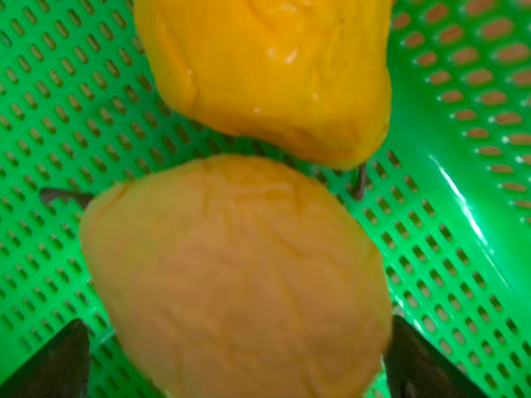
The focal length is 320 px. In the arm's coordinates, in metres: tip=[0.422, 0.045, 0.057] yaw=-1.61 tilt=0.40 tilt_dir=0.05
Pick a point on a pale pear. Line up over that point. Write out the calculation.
Pale pear: at (236, 270)
Going straight down, the gripper lands at: (243, 270)
Error right in the image ~ 0.000 m
Error up in the image ~ 0.027 m
Image right, in the arm's axes = (cos(yaw), sin(yaw)) = (cos(-1.61), sin(-1.61)) = (-0.039, -0.999)
Image up, in the arm's axes = (-sin(yaw), cos(yaw)) = (0.999, -0.039)
Move = error right * image right + error up * image up = 0.000 * (-0.039, -0.999) + 0.027 * (0.999, -0.039) = (0.027, -0.001) m
Goal = tip + move = (0.422, 0.045) + (0.027, -0.001) = (0.449, 0.044) m
Length of the move = sqrt(0.027**2 + (-0.001)**2) = 0.027 m
Lined up already (within 0.02 m)? 0.027 >= 0.02, so no
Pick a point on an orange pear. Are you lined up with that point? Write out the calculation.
Orange pear: at (270, 16)
Going straight down, the gripper lands at: (243, 270)
Error right in the image ~ 0.007 m
Error up in the image ~ 0.081 m
Image right, in the arm's axes = (cos(yaw), sin(yaw)) = (cos(-1.61), sin(-1.61)) = (-0.039, -0.999)
Image up, in the arm's axes = (-sin(yaw), cos(yaw)) = (0.999, -0.039)
Move = error right * image right + error up * image up = 0.007 * (-0.039, -0.999) + 0.081 * (0.999, -0.039) = (0.081, -0.010) m
Goal = tip + move = (0.422, 0.045) + (0.081, -0.010) = (0.503, 0.035) m
Length of the move = sqrt(0.081**2 + (-0.010)**2) = 0.082 m
Lined up (within 0.02 m)? 0.082 >= 0.02, so no
